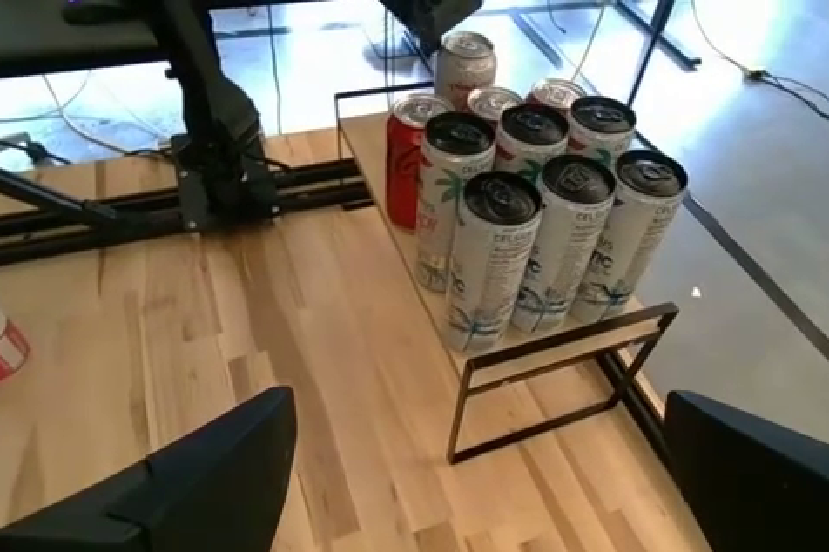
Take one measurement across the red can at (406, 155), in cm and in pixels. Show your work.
Actual size ~ 12.4 cm
Opposite edges: (388, 214), (426, 94)
Size in pixels = sqrt((426 - 388)**2 + (214 - 94)**2) = 126 px
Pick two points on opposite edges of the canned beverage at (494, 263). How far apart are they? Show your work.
Actual size ~ 5.3 cm
Opposite edges: (451, 256), (523, 268)
Size in pixels = sqrt((523 - 451)**2 + (268 - 256)**2) = 73 px
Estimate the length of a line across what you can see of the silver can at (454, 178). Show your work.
Actual size ~ 15.4 cm
Opposite edges: (441, 289), (462, 114)
Size in pixels = sqrt((462 - 441)**2 + (289 - 114)**2) = 176 px
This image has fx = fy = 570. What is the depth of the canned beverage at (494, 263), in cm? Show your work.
Depth = focal length * actual size / size in pixels = 570 * 5.3 / 73 = 41.4 cm
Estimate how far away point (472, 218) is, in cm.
37.9
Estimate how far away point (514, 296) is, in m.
0.445
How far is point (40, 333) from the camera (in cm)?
63.3
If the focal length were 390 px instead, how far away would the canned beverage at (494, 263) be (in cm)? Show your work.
Depth = focal length * actual size / size in pixels = 390 * 5.3 / 73 = 28.3 cm
